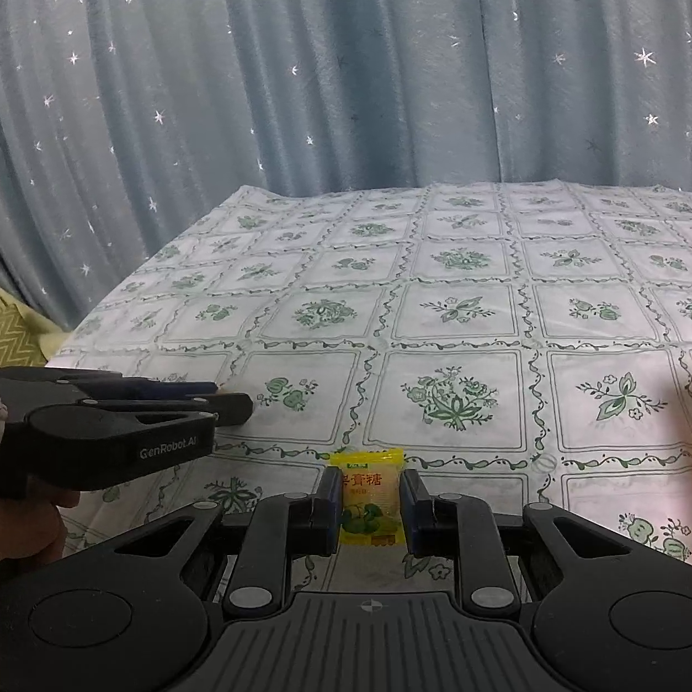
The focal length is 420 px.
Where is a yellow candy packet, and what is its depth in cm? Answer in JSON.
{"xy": [370, 502], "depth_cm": 13.3}
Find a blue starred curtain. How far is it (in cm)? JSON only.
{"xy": [372, 108], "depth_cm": 59.0}
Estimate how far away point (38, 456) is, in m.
0.10
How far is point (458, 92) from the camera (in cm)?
47.9
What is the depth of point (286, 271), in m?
0.40
